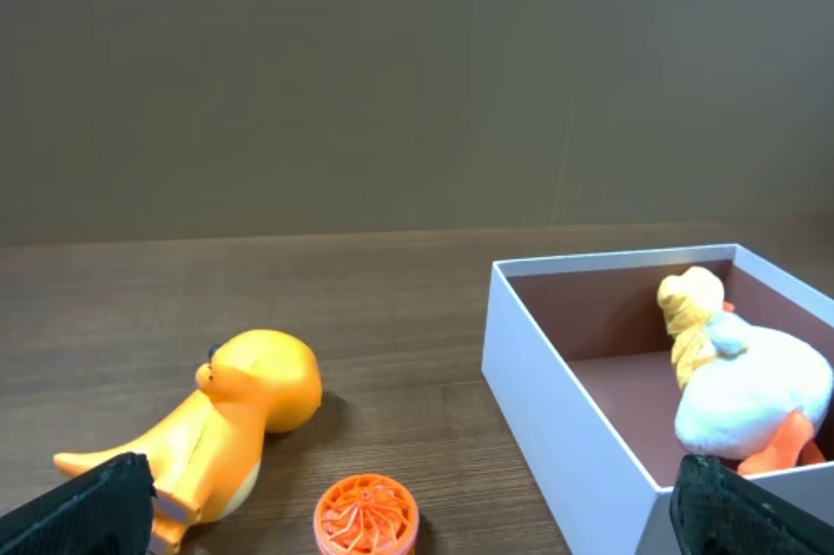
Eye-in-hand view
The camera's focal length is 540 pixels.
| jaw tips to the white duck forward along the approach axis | 18.4 cm |
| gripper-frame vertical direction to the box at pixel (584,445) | down |
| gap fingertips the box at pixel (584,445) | 17.7 cm |
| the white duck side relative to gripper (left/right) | right |
